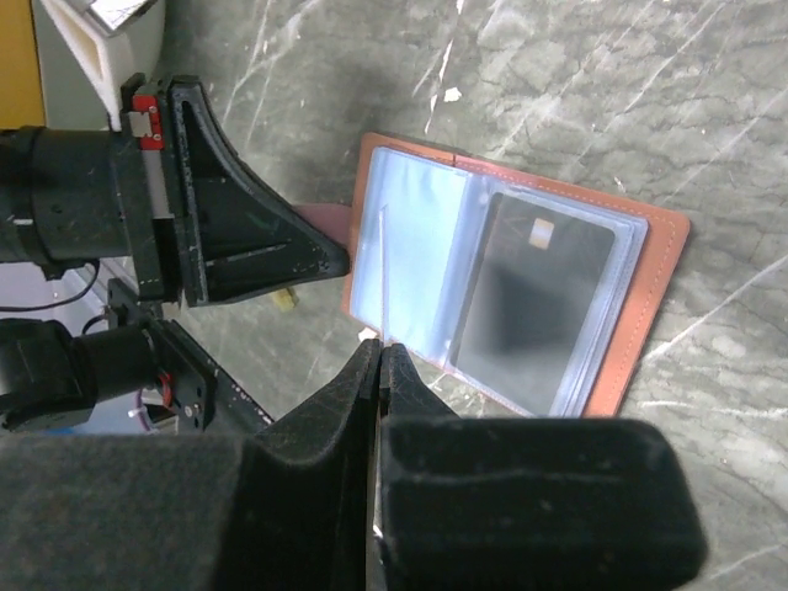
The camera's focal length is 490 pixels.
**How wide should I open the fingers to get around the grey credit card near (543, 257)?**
Roughly 5.4 centimetres.

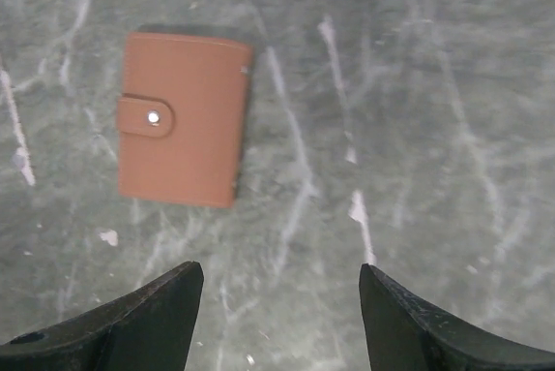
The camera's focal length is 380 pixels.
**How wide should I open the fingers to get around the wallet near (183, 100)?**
Roughly 7.9 centimetres.

